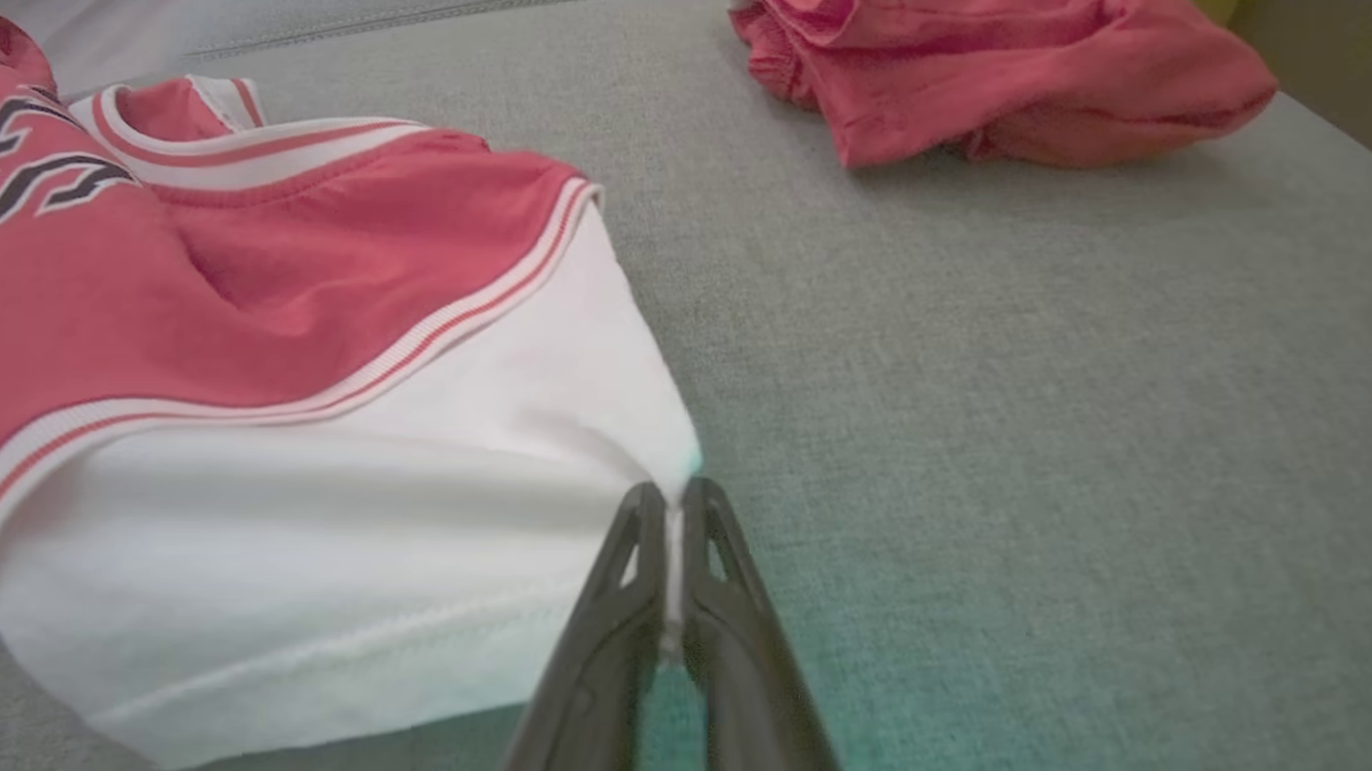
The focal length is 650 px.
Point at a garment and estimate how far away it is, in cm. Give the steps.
Pixel: (1014, 49)
Edge pixels: (747, 42), (1243, 42)
Span in the image = 1243 - 747 = 496 px
True span ≈ 15.0 cm
Depth = focal length · true span / span in the image = 650 · 15.0 / 496 = 19.7 cm
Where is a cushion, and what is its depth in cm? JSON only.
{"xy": [1103, 410], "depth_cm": 15.4}
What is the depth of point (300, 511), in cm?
11.2
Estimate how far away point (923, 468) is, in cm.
14.7
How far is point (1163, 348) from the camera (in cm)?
16.4
